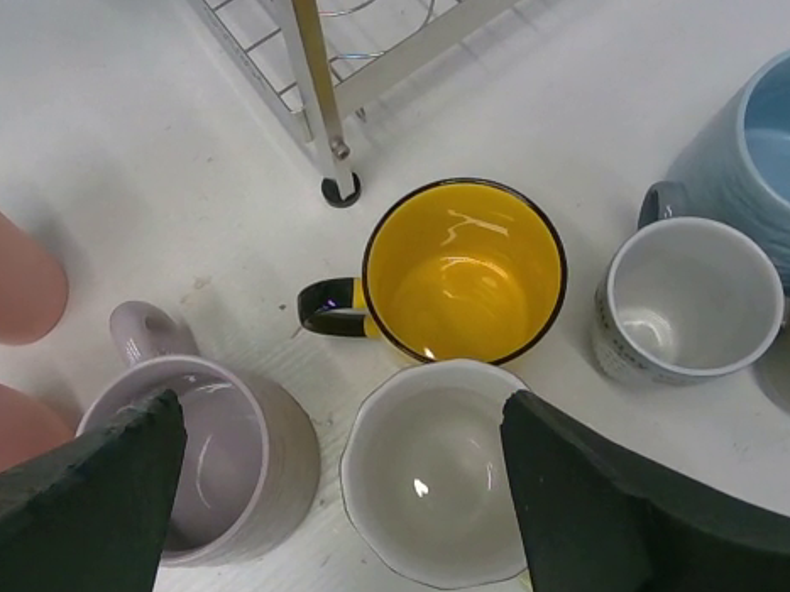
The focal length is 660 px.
Input: Of the two sideways gaps around the grey-blue cup seen at 789,168, is the gap to the left border the smaller one?
Output: no
Input: If a curtain were drawn across the photo starting from the right edge, would the grey-blue cup seen at 789,168 be hidden before the centre is?
Output: yes
